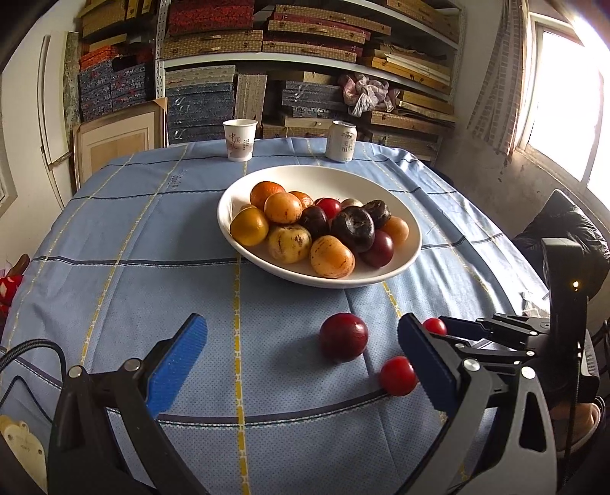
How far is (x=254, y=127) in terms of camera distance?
0.42 meters

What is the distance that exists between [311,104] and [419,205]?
1.07 meters

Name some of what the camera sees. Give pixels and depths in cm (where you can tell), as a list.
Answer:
- drink can [341, 140]: 46.9 cm
- paper cup [239, 139]: 42.1 cm
- dark red plum [343, 336]: 16.1 cm
- white bowl [403, 213]

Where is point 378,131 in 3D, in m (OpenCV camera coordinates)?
(0.468, -0.735, 1.249)

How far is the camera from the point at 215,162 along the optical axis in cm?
44.6

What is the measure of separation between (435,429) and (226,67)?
1.46 m

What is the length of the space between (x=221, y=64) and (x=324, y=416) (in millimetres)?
1453

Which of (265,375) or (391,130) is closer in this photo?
(265,375)

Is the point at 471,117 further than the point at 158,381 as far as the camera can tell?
Yes

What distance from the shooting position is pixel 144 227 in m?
0.27

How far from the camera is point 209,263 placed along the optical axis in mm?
239

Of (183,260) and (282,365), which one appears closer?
(282,365)

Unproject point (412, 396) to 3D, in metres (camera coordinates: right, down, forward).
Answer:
(0.091, 0.120, 0.151)

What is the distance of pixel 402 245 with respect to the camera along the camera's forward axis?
261 millimetres

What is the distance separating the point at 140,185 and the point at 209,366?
37.2 centimetres

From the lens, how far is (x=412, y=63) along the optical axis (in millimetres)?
977

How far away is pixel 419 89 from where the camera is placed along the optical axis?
3.702ft

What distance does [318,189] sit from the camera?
0.37 m
